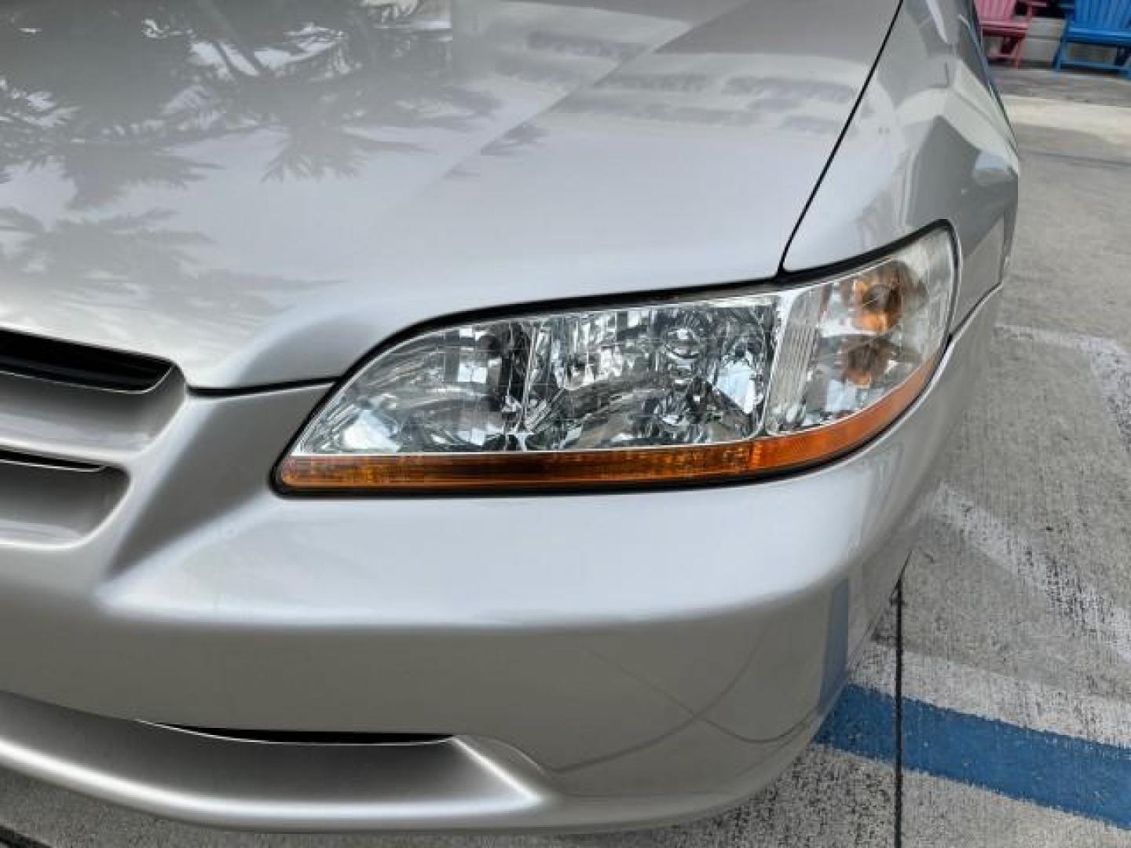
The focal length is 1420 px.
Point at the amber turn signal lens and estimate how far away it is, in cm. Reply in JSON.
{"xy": [595, 462], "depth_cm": 104.4}
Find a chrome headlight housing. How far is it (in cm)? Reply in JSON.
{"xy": [639, 388], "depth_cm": 106.2}
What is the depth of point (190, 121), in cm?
117.3
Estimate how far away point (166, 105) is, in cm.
119.7
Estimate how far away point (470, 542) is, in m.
1.02
